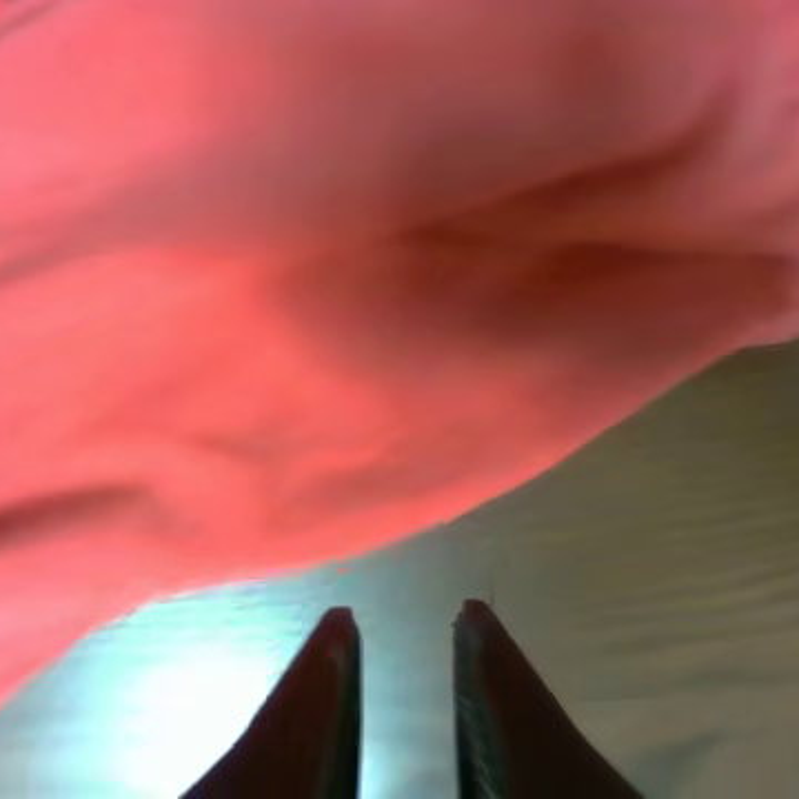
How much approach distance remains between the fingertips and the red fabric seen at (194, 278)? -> Approximately 12.8 cm.
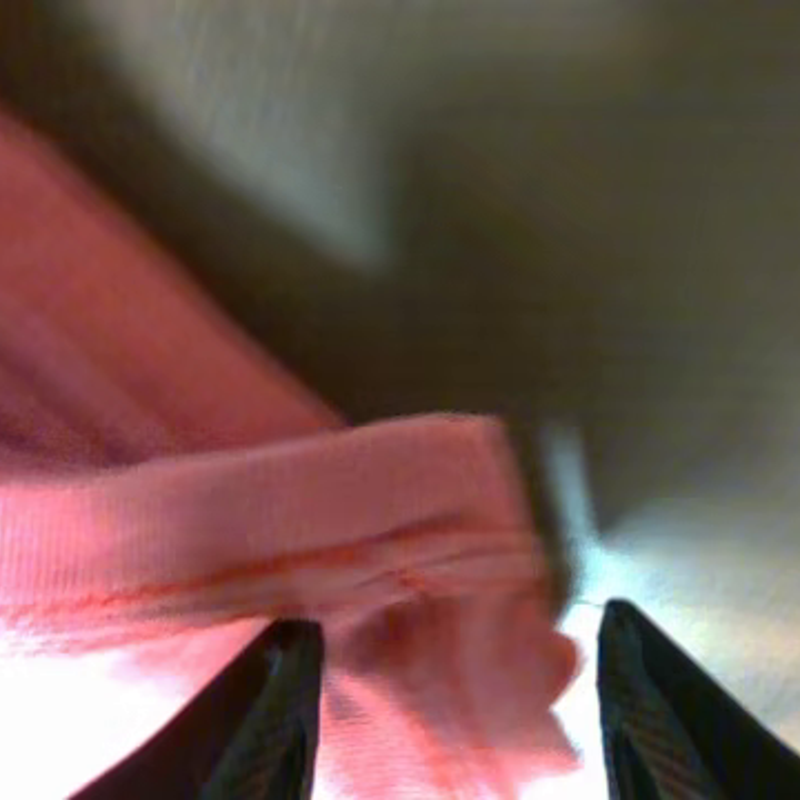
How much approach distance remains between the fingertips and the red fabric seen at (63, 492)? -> Approximately 1.1 cm.
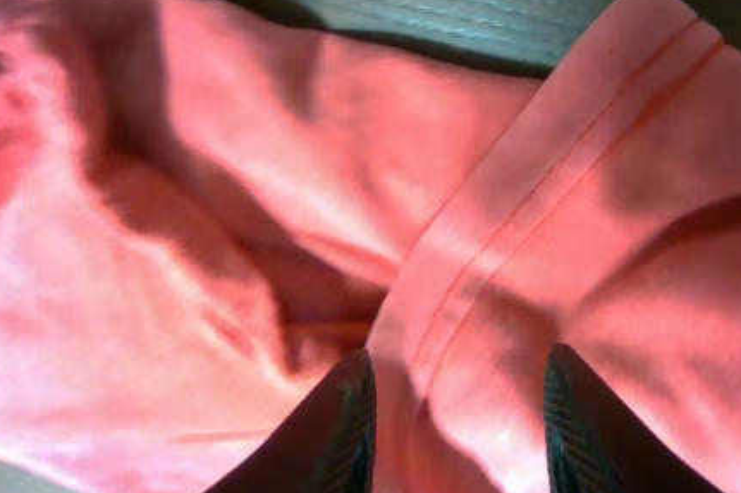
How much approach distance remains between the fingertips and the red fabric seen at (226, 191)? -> Approximately 4.5 cm.
